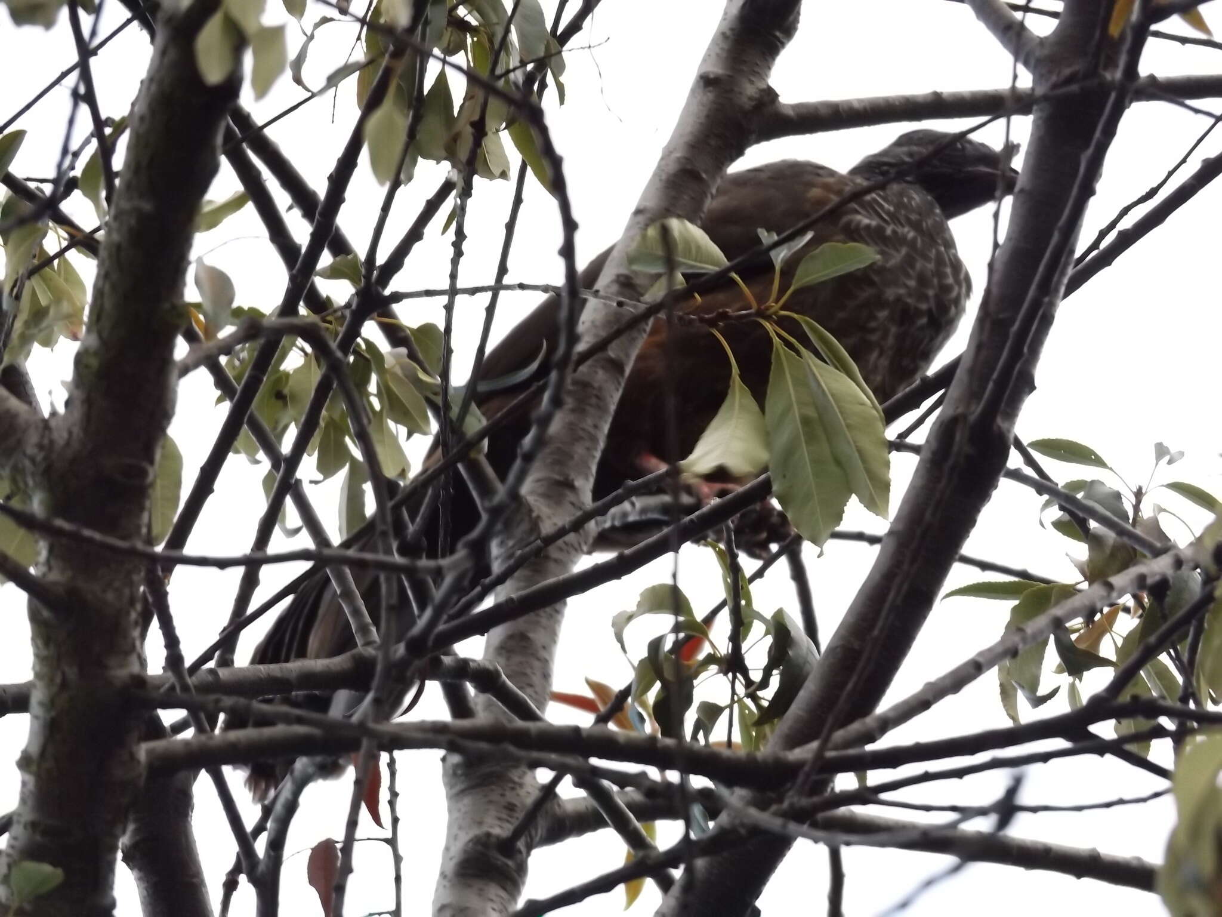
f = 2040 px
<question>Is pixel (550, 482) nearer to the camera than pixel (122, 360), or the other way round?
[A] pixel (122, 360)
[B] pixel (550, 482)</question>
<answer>A</answer>
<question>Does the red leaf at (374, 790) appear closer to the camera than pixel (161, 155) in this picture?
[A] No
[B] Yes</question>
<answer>A</answer>
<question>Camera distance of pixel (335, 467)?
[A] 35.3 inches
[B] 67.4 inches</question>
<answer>A</answer>
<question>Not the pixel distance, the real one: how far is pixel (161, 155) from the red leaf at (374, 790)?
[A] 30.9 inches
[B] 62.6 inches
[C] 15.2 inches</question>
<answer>C</answer>
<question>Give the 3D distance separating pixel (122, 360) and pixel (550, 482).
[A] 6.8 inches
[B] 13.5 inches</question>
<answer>B</answer>
